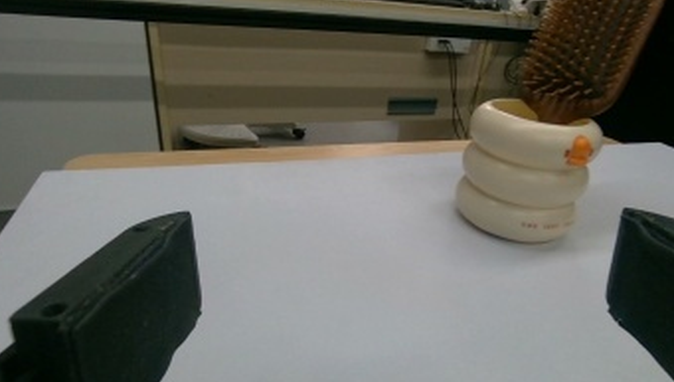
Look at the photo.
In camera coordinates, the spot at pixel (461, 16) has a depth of 1.4 m.
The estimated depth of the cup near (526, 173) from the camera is 0.3 m.
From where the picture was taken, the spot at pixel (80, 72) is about 1.2 m away.
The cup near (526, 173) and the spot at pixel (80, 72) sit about 1.3 m from each other.
